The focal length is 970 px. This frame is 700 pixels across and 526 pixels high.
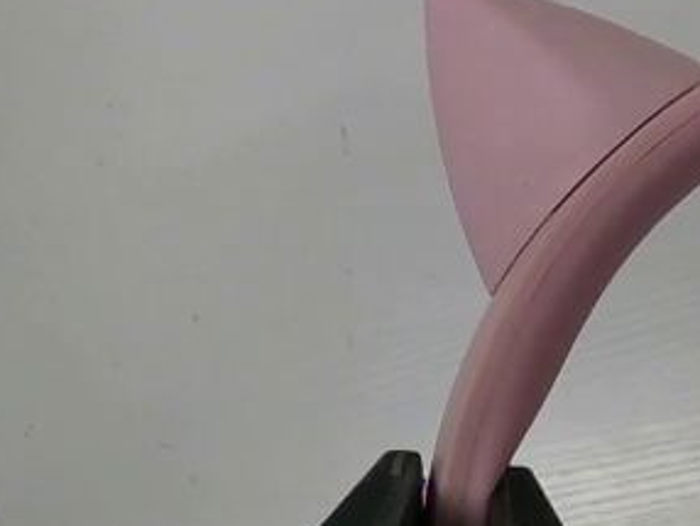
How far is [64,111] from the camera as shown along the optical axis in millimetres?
593

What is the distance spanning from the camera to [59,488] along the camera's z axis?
0.53 meters

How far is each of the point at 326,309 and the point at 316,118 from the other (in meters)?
0.10

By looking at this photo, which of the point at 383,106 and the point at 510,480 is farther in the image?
the point at 383,106

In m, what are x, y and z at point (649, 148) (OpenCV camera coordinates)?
(0.042, -0.016, 0.132)

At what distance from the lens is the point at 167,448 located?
0.50 metres

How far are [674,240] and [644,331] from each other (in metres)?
0.04

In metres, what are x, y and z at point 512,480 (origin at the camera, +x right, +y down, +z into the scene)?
(0.022, 0.030, 0.128)

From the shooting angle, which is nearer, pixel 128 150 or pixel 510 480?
pixel 510 480

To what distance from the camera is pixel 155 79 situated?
0.56m

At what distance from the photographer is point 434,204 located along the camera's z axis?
462 mm

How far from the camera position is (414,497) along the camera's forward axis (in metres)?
0.13

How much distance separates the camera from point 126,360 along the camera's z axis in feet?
1.74

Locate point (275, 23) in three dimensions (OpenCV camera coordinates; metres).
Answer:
(-0.037, -0.125, 0.534)

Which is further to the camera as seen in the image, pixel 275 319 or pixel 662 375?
pixel 275 319

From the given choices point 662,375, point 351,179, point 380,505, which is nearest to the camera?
point 380,505

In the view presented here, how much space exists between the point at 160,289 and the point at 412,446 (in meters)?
0.17

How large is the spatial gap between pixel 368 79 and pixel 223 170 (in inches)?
3.60

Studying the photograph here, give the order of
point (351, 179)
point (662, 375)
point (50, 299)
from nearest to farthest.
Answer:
1. point (662, 375)
2. point (351, 179)
3. point (50, 299)

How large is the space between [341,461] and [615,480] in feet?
0.43

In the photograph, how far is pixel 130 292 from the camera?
1.766ft

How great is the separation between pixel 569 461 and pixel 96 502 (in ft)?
0.85

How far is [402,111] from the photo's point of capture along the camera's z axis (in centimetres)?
48.3
